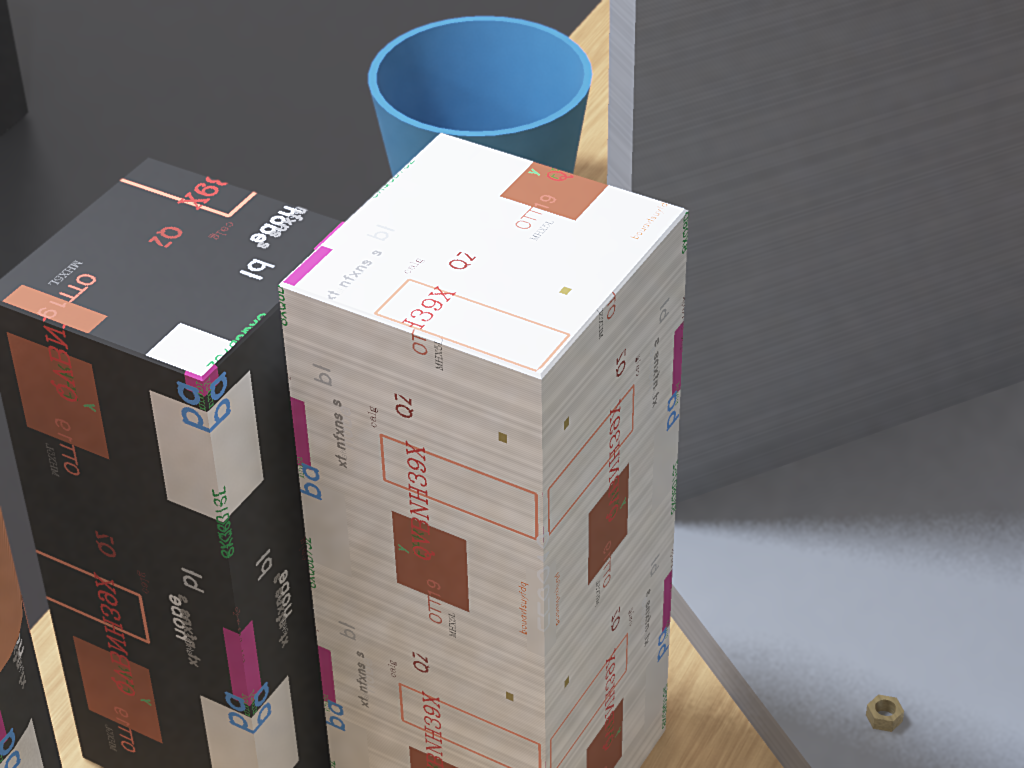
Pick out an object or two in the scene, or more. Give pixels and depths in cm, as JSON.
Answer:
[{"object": "box", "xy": [490, 464], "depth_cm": 51.0}]

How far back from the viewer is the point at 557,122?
781 mm

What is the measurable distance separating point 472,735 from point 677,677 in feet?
0.379

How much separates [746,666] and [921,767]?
6.3 cm

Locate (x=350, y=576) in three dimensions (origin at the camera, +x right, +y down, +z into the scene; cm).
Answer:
(-4.3, 5.1, 56.6)

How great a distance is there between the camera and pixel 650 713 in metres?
0.640

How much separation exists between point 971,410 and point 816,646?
130 mm

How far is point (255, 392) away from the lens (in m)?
0.537

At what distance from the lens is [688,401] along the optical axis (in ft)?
2.258

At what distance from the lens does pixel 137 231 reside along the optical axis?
55.8 centimetres

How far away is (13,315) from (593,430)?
14.9cm

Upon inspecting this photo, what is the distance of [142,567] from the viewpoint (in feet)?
1.884

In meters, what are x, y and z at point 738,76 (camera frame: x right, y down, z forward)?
(0.065, -0.089, 0.615)

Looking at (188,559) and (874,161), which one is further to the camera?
(874,161)

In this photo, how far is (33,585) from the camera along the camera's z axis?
1.893 meters

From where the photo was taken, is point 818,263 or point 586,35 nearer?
point 818,263

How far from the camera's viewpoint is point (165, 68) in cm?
255.2

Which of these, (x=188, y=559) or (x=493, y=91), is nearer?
(x=188, y=559)
